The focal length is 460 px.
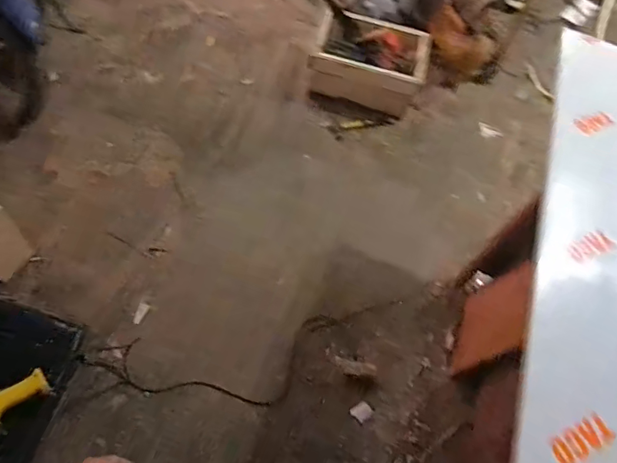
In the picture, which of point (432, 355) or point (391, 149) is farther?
point (391, 149)

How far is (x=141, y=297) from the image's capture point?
1.629 m

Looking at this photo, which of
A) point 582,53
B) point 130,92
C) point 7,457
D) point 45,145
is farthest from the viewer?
point 130,92

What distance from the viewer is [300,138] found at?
222.9 cm

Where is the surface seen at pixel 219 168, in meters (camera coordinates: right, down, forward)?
(-0.393, -0.277, 2.019)

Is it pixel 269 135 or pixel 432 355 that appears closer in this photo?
pixel 432 355

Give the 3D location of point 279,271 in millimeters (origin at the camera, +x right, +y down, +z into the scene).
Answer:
(-112, 154, 1760)

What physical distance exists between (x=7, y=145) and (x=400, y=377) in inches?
61.30

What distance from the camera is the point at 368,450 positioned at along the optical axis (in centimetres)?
146.6

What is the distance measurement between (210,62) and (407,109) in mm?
1052

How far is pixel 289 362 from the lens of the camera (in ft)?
5.252

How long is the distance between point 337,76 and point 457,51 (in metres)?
0.647

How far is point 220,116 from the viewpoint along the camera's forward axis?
2173 millimetres

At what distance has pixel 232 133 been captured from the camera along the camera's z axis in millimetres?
2124

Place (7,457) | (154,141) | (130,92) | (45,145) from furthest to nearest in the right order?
(130,92) > (154,141) > (45,145) > (7,457)

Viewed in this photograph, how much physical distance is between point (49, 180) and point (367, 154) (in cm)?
121.6

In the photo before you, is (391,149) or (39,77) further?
(391,149)

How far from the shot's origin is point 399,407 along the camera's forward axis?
59.84 inches

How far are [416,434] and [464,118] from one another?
166.2 cm

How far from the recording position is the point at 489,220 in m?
2.210

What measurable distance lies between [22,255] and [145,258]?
1.355ft

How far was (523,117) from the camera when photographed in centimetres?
246.1

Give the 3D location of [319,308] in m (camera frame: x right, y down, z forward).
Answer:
(0.040, 0.282, 1.674)
